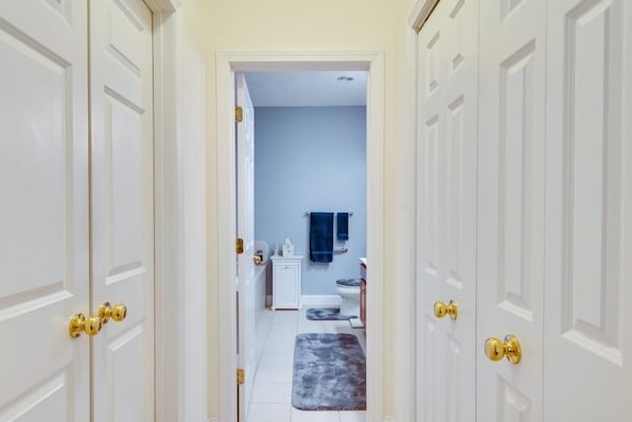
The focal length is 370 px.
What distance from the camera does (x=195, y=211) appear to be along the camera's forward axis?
1737 millimetres

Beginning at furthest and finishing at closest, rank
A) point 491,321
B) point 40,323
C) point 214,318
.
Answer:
1. point 214,318
2. point 491,321
3. point 40,323

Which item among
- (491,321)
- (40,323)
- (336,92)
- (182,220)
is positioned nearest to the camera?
(40,323)

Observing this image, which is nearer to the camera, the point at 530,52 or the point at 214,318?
the point at 530,52

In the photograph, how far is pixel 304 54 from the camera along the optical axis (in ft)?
6.35

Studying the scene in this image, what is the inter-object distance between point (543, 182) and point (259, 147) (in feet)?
14.4

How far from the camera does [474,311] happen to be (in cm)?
108

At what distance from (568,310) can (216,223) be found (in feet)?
5.19

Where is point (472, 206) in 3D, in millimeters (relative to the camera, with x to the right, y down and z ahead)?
(446, -14, 1076)

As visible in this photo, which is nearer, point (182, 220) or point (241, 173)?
point (182, 220)

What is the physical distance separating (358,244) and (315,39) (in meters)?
3.40

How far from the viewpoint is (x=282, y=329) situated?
3.91 metres

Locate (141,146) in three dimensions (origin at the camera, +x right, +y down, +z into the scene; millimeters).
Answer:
(-621, -228, 1319)

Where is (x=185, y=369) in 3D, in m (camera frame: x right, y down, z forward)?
(-0.55, 0.66, 1.54)

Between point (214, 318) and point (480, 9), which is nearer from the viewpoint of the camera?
point (480, 9)

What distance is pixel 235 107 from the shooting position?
82.9 inches

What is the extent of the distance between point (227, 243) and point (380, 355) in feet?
3.23

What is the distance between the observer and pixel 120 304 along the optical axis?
3.68 ft

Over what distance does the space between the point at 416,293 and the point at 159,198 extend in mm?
1131

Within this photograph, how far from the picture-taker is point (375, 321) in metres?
1.94

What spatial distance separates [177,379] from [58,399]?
63cm

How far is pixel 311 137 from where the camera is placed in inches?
195

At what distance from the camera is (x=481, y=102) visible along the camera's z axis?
1.02 metres
